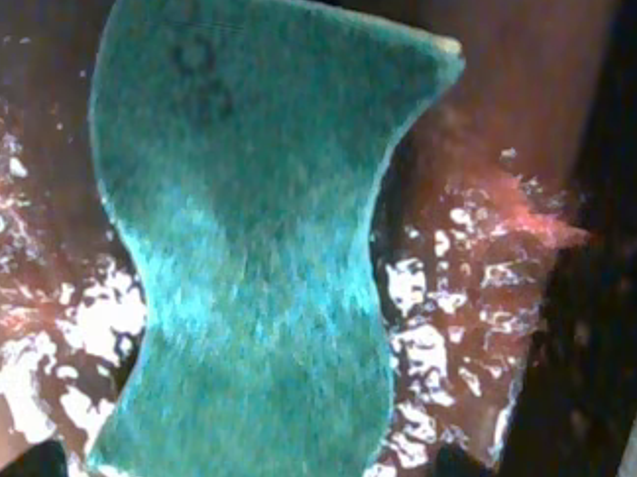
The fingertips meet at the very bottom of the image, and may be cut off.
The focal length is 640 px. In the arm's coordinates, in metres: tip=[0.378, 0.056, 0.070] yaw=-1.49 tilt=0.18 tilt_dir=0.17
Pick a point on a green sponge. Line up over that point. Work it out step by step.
Green sponge: pixel (254, 250)
Where the gripper would land: (248, 323)
Offset right in the picture: about 0.000 m
Offset up in the picture: about 0.018 m
Picture right, in the arm's axes = (cos(yaw), sin(yaw)) = (cos(-1.49), sin(-1.49)) = (0.081, -0.997)
Picture up, in the arm's axes = (-sin(yaw), cos(yaw)) = (0.997, 0.081)
Move = offset right * picture right + offset up * picture up = 0.000 * (0.081, -0.997) + 0.018 * (0.997, 0.081) = (0.018, 0.001) m
Goal = tip + move = (0.378, 0.056) + (0.018, 0.001) = (0.396, 0.057) m
Length of the move = sqrt(0.018^2 + 0.001^2) = 0.018 m
Lined up already (within 0.02 m)? 0.018 < 0.02, so yes
